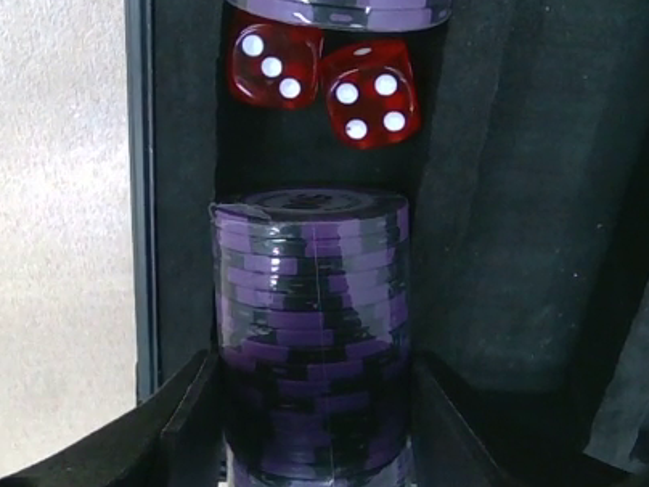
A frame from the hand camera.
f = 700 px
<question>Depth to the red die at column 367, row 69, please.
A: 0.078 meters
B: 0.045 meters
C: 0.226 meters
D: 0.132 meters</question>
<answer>D: 0.132 meters</answer>
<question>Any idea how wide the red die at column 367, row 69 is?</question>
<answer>0.017 meters</answer>
